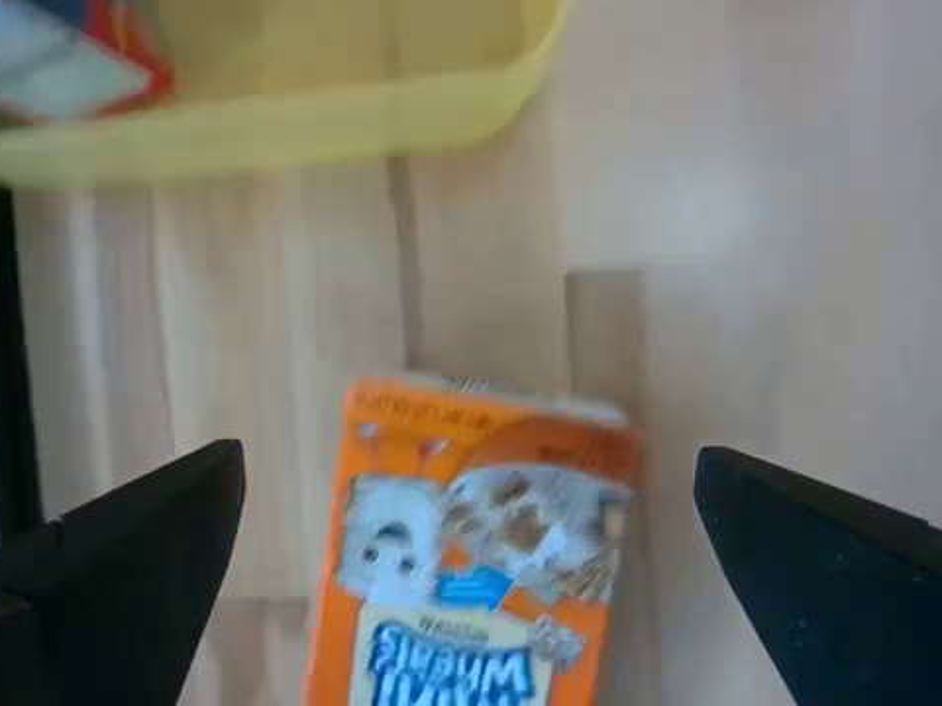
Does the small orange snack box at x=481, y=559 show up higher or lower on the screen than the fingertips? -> lower
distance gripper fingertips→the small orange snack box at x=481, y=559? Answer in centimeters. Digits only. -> 6.0
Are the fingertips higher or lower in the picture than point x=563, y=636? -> higher
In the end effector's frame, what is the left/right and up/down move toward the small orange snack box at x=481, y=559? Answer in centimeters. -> right by 0.6 / down by 4.7
